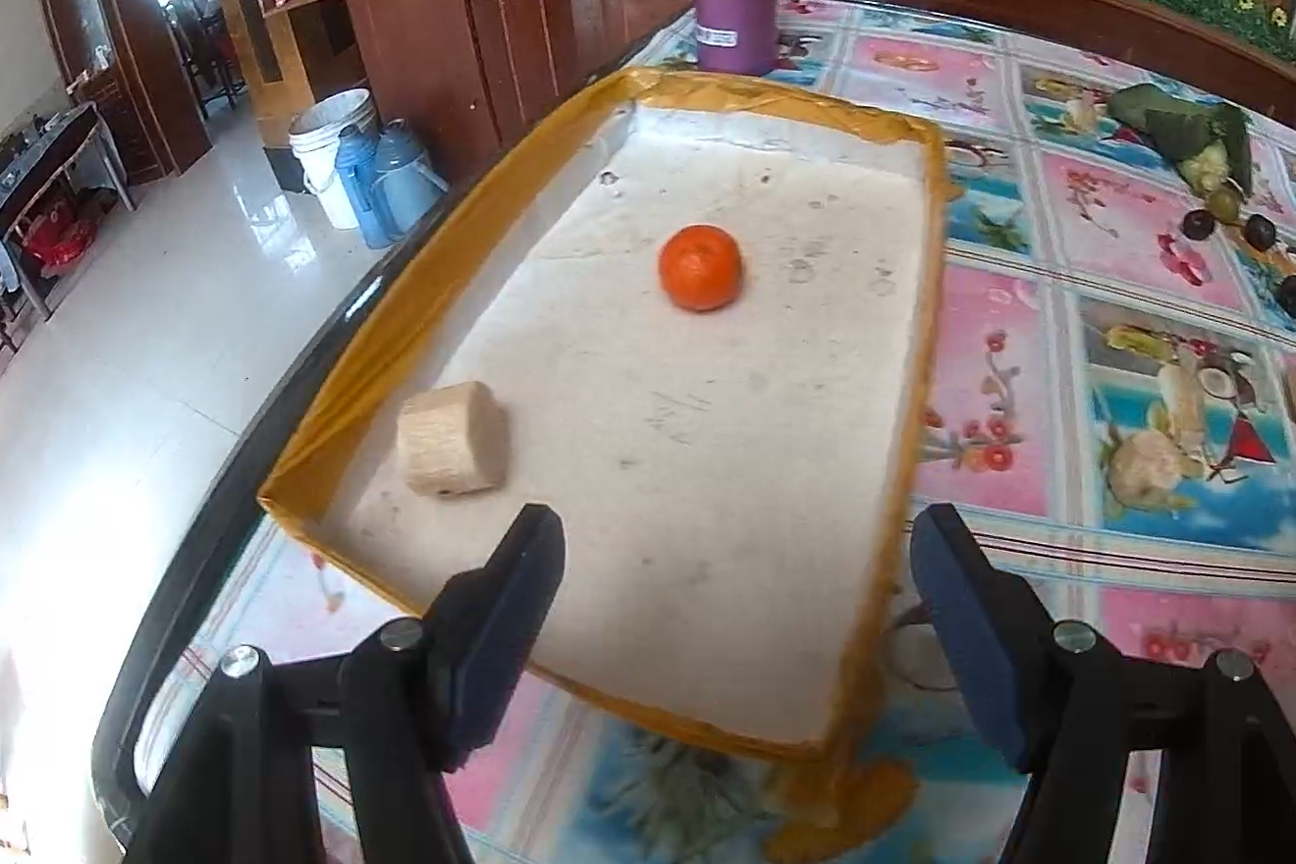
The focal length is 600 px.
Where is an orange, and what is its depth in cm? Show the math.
Position in the image: (697, 265)
Edges: (700, 225), (700, 311)
Size in the image = 311 - 225 = 86 px
True size ≈ 3.5 cm
Distance = focal length × true size / size in the image = 600 × 3.5 / 86 = 24.4 cm
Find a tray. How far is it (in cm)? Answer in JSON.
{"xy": [725, 464], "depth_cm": 20.5}
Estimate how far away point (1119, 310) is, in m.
0.255
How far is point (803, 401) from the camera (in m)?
0.222
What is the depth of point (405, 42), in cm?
120.7
